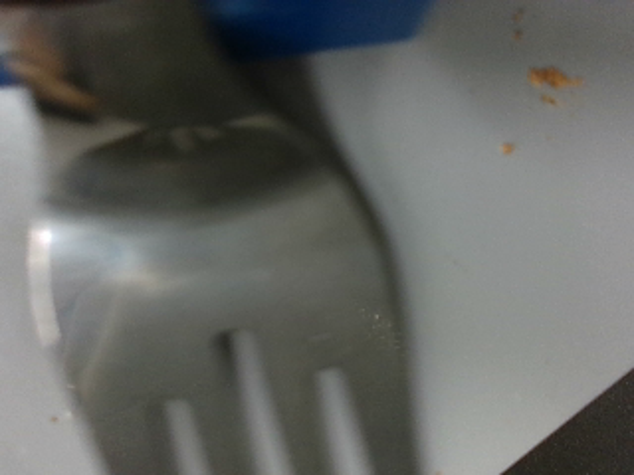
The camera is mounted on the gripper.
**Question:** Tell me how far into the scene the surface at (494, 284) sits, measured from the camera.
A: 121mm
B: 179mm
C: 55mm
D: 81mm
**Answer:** D

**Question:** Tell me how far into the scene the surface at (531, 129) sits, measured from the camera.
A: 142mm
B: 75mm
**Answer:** B

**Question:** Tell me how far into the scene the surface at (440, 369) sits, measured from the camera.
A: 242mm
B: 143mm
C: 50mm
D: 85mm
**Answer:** D

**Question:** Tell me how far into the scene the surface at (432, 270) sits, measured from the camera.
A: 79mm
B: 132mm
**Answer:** A

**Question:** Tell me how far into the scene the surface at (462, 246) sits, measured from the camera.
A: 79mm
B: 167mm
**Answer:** A

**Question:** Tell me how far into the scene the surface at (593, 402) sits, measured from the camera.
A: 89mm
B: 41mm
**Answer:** A

